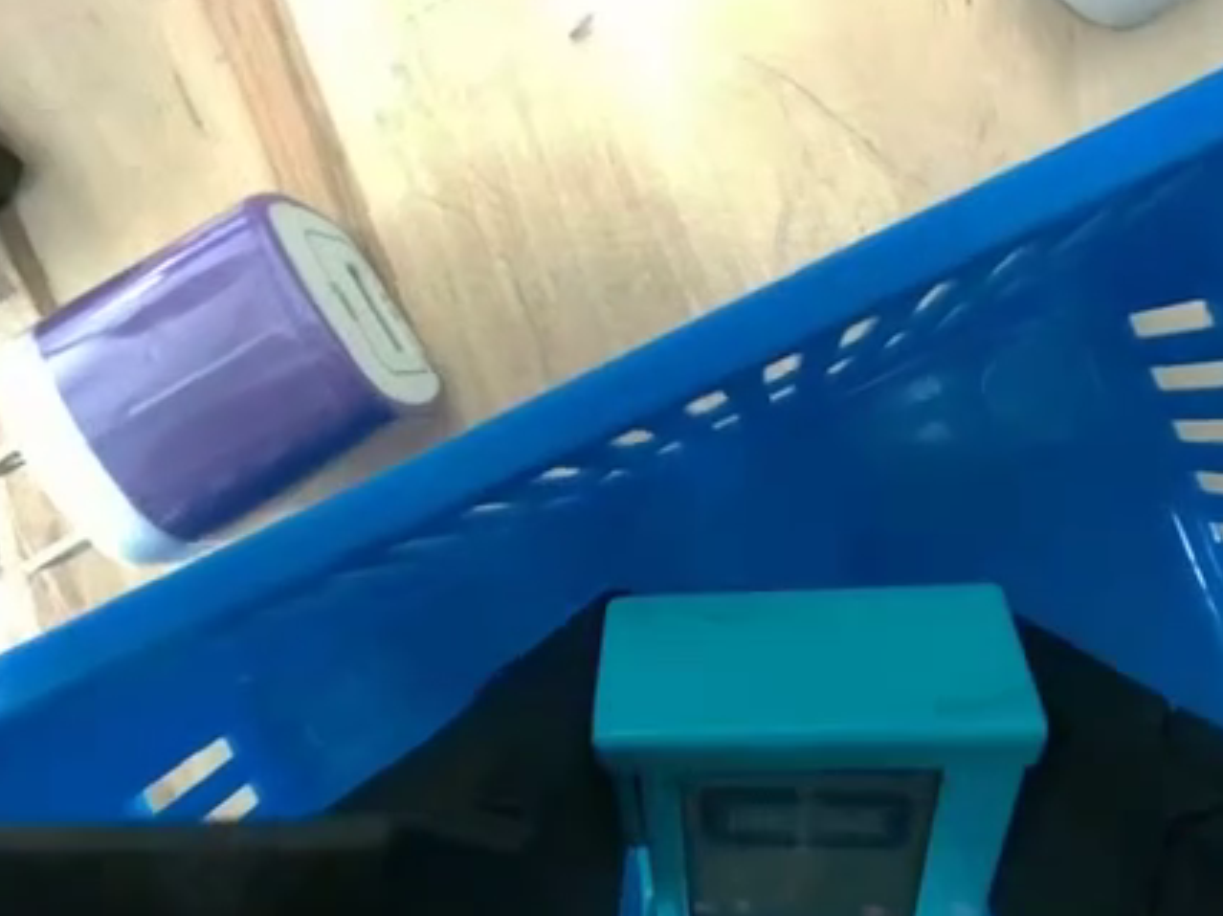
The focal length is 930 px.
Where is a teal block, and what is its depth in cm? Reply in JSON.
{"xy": [813, 727], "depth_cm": 6.7}
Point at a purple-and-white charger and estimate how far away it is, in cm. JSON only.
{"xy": [216, 368], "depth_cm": 9.1}
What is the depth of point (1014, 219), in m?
0.06
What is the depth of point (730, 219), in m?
0.12
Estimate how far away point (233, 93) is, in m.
0.12
